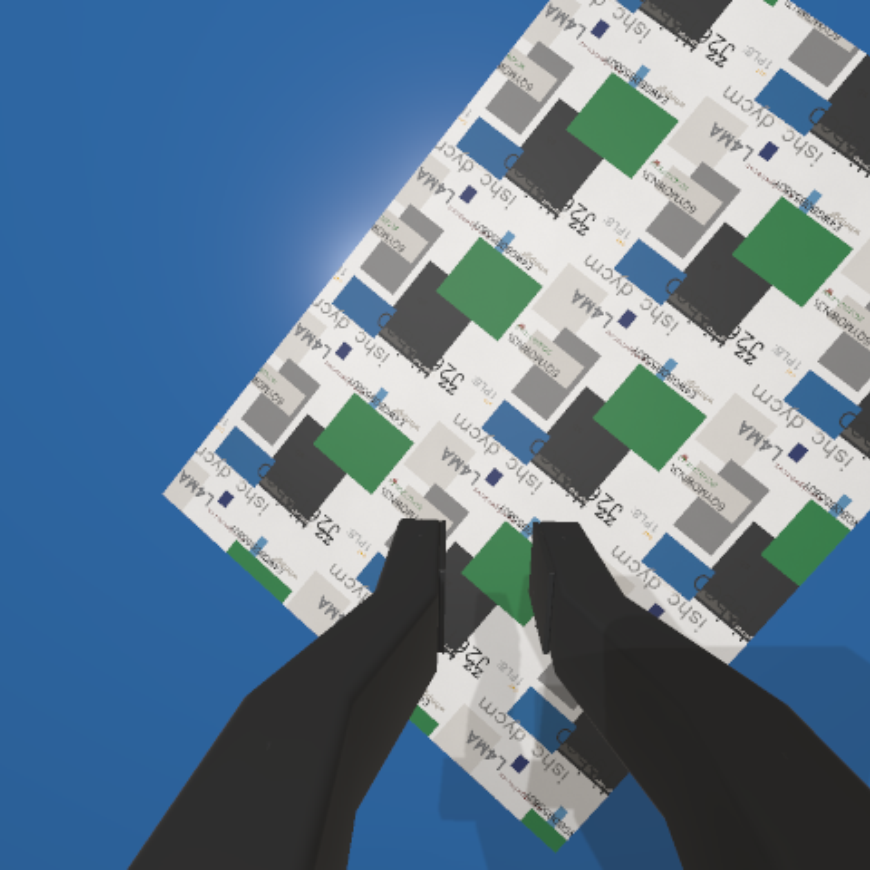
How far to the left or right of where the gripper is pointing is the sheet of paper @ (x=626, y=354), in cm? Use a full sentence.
Measured sideways from the fingers, the position of the sheet of paper @ (x=626, y=354) is 5.7 cm to the right.
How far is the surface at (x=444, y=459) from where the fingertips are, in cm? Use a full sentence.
The distance separating the surface at (x=444, y=459) from the fingertips is 9.8 cm.
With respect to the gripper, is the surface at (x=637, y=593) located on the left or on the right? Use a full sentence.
To reach the surface at (x=637, y=593), the hand has to go right.
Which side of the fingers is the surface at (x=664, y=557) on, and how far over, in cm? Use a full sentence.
To be in line with the surface at (x=664, y=557), the fingertips should slide 7.1 cm to the right.
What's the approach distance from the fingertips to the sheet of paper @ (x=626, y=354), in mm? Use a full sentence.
Along where the gripper points, the separation between its tips and the sheet of paper @ (x=626, y=354) is 100 mm.
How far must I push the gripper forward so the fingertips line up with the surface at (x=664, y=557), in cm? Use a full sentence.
The gripper's remaining advance to be level with the surface at (x=664, y=557) is 7.6 cm.
